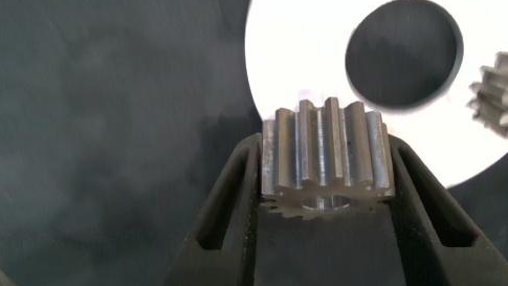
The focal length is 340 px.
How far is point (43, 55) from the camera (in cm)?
16.2
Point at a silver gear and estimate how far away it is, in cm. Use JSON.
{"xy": [327, 171], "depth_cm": 9.5}
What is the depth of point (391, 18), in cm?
14.6
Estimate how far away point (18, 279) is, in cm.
22.1
